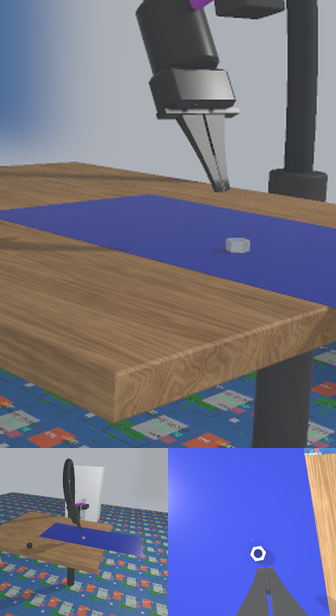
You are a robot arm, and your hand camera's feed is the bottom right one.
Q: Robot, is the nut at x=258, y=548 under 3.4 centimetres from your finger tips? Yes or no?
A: no
